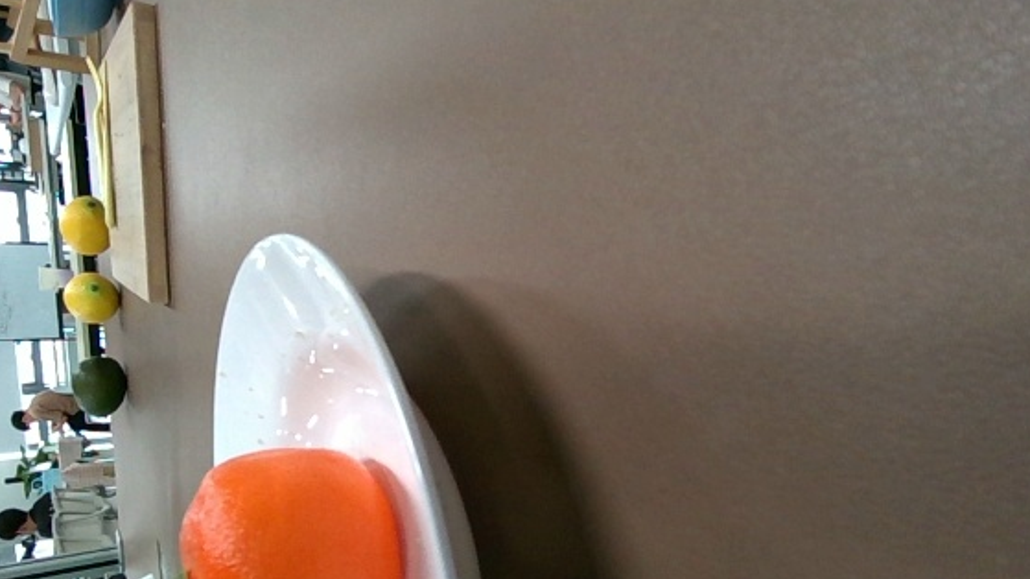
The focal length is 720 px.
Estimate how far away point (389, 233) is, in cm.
22.7
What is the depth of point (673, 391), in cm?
13.2
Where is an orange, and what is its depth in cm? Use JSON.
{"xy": [288, 533], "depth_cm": 18.9}
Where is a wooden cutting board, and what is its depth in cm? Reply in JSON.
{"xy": [131, 58], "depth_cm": 57.6}
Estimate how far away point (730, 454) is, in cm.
12.2
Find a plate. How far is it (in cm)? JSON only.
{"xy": [308, 377], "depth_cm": 25.5}
